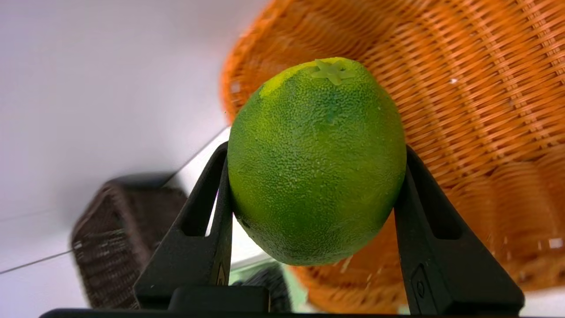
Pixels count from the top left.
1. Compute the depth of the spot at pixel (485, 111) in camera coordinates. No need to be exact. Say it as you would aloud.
seven inches
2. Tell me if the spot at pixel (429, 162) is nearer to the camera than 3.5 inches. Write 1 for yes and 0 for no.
0
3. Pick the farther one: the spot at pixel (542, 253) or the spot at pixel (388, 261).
the spot at pixel (388, 261)
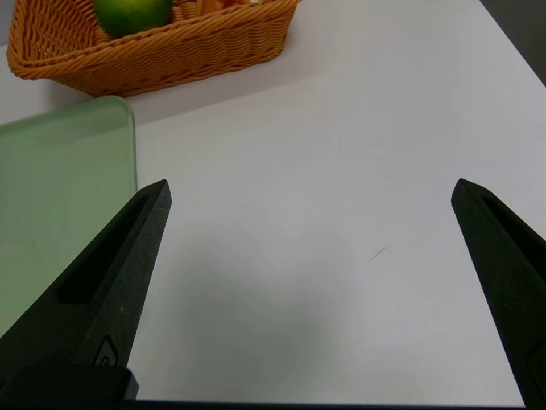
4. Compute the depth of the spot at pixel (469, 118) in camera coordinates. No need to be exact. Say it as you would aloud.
thirteen inches
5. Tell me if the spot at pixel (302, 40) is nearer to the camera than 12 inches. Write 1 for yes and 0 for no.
0
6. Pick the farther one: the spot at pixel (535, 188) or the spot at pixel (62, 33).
the spot at pixel (62, 33)
